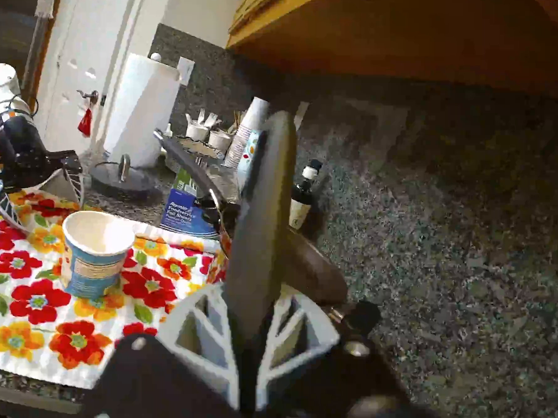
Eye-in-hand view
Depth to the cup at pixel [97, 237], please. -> Estimated at 39 cm.
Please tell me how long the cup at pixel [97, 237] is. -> It comes to about 11 cm.
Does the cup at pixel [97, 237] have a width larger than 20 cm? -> no
